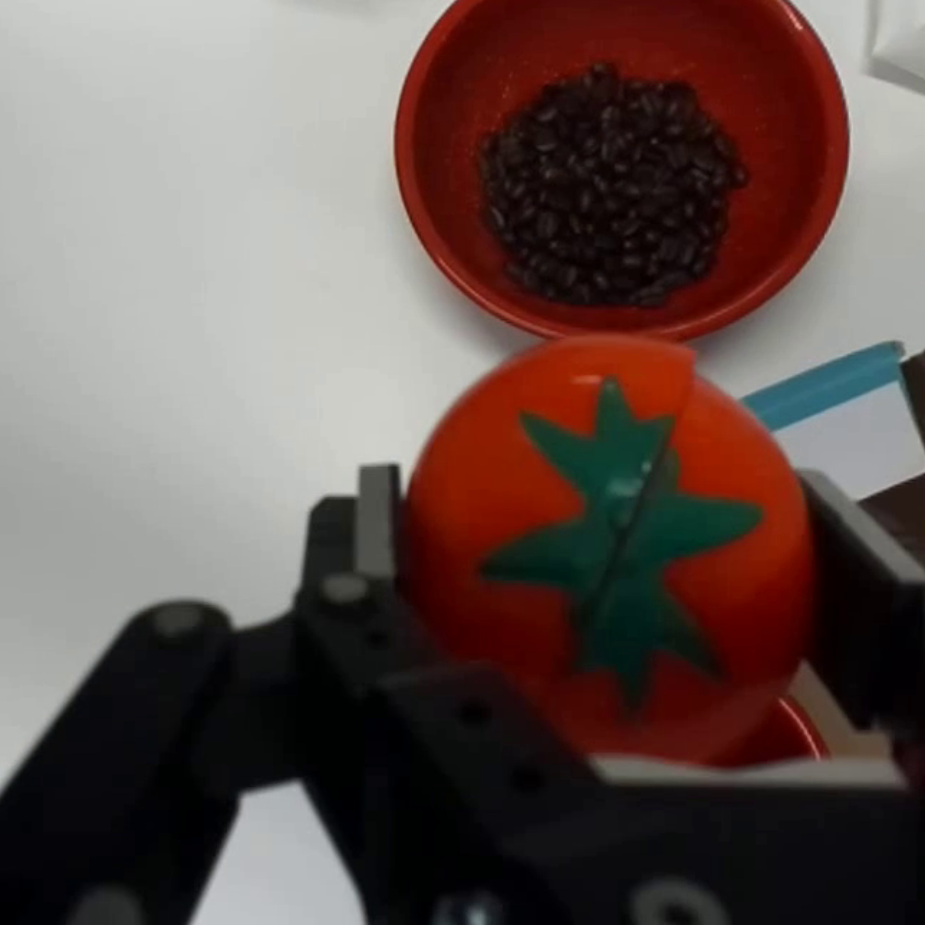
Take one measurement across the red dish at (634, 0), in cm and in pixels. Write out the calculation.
Physical size ~ 16.2 cm
Edges: (397, 128), (847, 143)
Size in pixels = sqrt((847 - 397)**2 + (143 - 128)**2) = 450 px
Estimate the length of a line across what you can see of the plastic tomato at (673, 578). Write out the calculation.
Physical size ~ 6.0 cm
Edges: (449, 412), (794, 668)
Size in pixels = sqrt((794 - 449)**2 + (668 - 412)**2) = 430 px
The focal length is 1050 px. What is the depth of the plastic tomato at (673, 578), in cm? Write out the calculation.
Depth = focal length * physical size / size in pixels = 1050 * 6.0 / 430 = 14.7 cm
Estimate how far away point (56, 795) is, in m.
0.091
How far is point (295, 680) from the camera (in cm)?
11.6
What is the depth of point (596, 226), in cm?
42.7
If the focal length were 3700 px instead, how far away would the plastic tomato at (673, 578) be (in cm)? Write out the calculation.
Depth = focal length * physical size / size in pixels = 3700 * 6.0 / 430 = 51.6 cm
